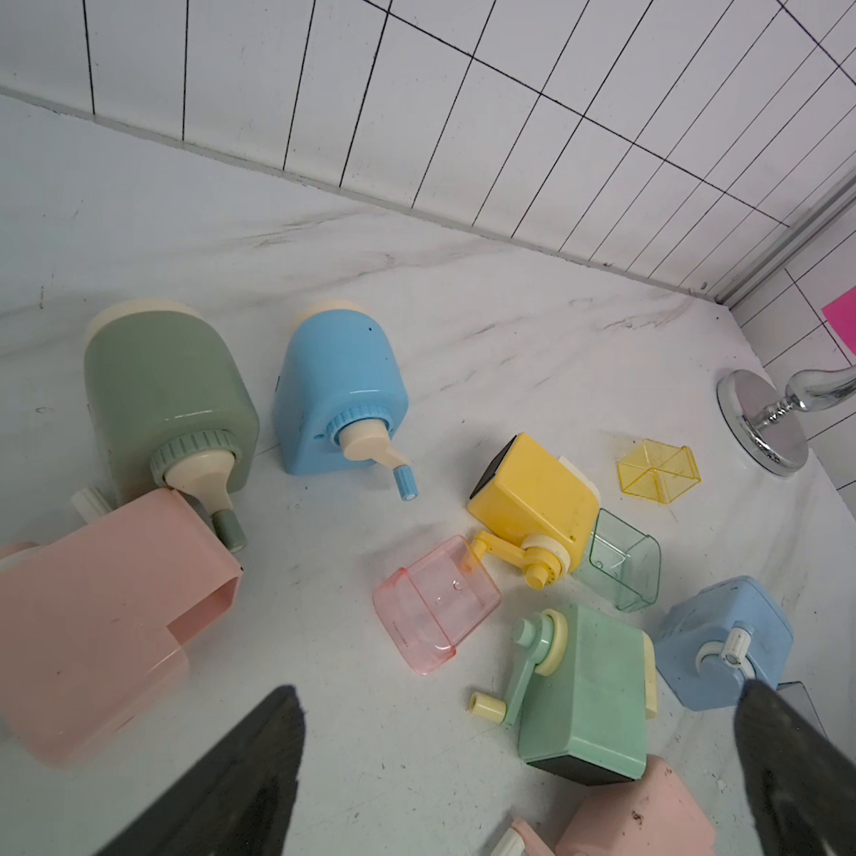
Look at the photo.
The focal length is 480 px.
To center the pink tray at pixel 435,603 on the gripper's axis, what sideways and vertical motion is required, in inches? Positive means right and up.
-1.4, -4.5
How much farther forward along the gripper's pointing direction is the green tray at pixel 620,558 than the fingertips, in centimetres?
24.0
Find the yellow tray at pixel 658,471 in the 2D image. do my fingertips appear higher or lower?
Lower
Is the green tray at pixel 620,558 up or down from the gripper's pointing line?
down
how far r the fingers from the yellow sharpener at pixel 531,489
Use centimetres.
23.0
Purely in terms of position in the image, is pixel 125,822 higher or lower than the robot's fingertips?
Lower
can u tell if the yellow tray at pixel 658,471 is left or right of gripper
right
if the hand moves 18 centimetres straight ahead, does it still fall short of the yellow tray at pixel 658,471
Yes
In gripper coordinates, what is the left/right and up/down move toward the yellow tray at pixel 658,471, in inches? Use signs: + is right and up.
5.5, -5.3
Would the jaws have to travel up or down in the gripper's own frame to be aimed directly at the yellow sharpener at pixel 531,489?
down
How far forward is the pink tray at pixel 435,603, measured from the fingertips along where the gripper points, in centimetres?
13.6
